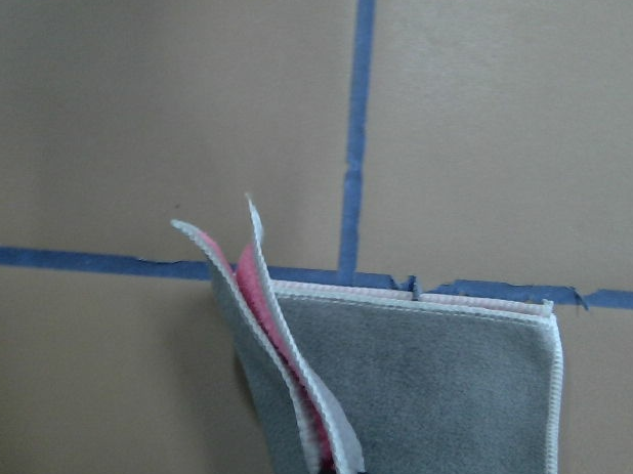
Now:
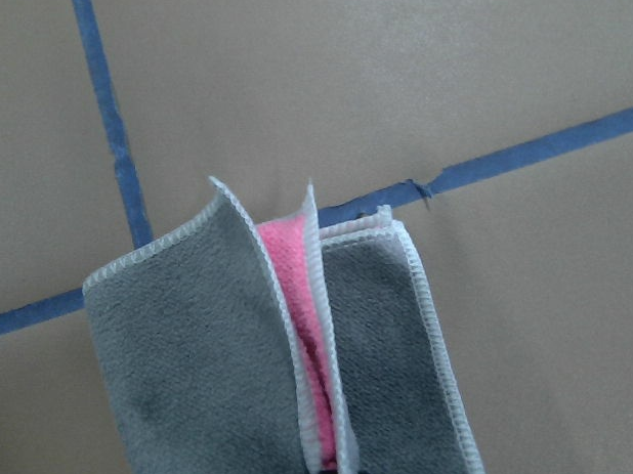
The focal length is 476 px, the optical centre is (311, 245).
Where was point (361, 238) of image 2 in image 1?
[528, 321]
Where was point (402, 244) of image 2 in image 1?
[554, 336]
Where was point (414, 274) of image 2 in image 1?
[555, 362]
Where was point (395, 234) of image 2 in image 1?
[552, 327]
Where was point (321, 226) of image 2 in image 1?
[496, 296]
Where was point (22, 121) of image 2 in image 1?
[274, 96]
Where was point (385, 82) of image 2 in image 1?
[585, 204]
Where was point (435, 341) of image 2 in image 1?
[552, 416]
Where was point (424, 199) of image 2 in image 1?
[577, 306]
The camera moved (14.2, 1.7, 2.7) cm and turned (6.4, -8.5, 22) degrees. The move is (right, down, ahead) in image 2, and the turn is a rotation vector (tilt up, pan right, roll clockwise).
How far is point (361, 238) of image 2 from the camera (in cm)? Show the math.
Match in image 1: (528, 321)
Lens distortion: small
Corrected for the turn = (528, 321) rotated by (-6.4, 8.5, -22) degrees = (648, 273)
Parallax in x = 648 - 361 = 287 px
Pixels from centre = 648 - 311 = 337 px
Depth = (focal length * move right - pixels from centre * move ahead) / parallax = (476 * 14.2 - 337 * 2.7) / 287 = (6759.2 - 909.9) / 287 = 5849.3 / 287 = 20.4 cm
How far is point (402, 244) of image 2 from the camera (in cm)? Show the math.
Match in image 1: (554, 336)
Lens distortion: small
Corrected for the turn = (554, 336) rotated by (-6.4, 8.5, -22) degrees = (685, 278)
Parallax in x = 685 - 402 = 283 px
Pixels from centre = 685 - 311 = 374 px
Depth = (focal length * move right - pixels from centre * move ahead) / parallax = (476 * 14.2 - 374 * 2.7) / 283 = (6759.2 - 1009.8) / 283 = 5749.4 / 283 = 20.3 cm
